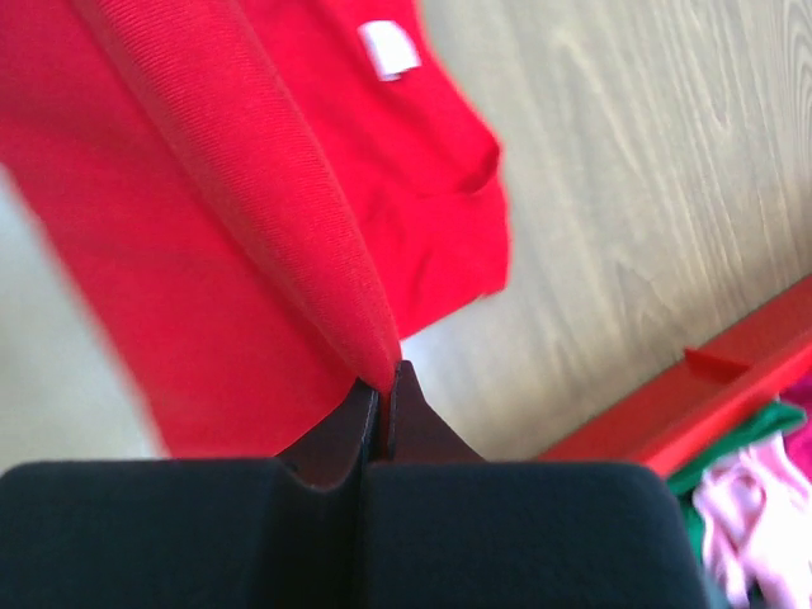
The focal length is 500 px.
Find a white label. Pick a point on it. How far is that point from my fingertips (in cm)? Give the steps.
Where the fingertips would meet: at (389, 373), depth ~ 14.9 cm
White label: at (390, 47), depth ~ 24.9 cm
Forward = object depth - fingertip depth = 24.9 - 14.9 = 10.0 cm
Right of the fingertips ~ -0.4 cm
Down from the fingertips ~ -15.0 cm
Distance = sqrt(forward**2 + right**2 + down**2) = sqrt(10.0**2 + (-0.4)**2 + (-15.0)**2) = 18.0 cm
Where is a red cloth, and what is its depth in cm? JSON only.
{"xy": [320, 231], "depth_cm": 12.3}
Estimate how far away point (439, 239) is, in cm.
27.7
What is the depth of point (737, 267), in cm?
34.1
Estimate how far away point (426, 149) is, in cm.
26.7
